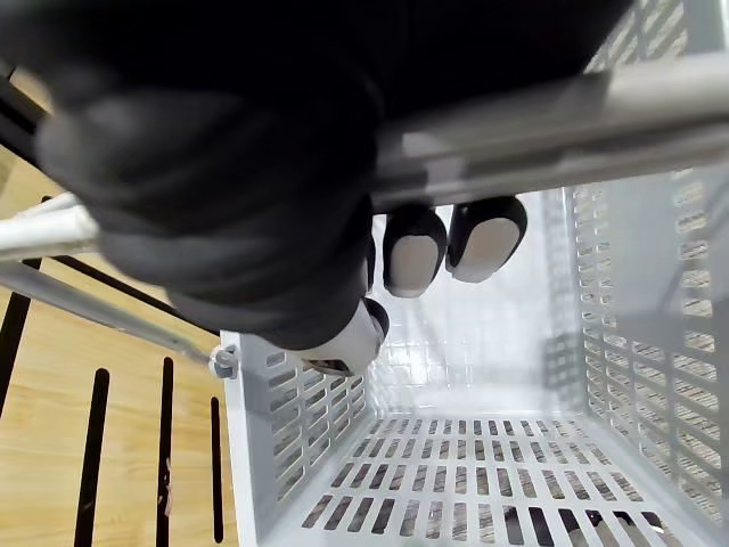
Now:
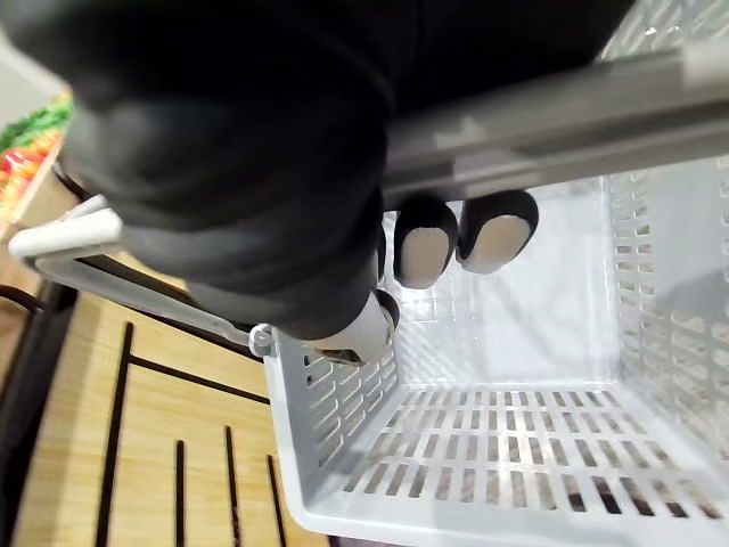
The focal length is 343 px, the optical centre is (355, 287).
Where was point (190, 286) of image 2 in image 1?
on the gripper
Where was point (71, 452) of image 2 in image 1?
out of view
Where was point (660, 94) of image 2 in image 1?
moved
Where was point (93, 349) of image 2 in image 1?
out of view
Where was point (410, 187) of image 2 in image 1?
on the gripper
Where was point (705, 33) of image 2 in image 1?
out of view
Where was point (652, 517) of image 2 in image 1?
out of view
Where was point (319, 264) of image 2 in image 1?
on the gripper
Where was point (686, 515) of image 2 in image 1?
out of view
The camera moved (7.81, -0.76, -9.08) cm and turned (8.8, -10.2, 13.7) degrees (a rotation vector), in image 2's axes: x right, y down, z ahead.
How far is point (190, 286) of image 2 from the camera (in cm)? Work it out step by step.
In image 1: it moves with the camera, so can't triangulate
Estimated depth ~ 6.6 cm
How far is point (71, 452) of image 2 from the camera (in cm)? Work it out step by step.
In image 1: out of view, so can't triangulate
Estimated depth ~ 40.5 cm
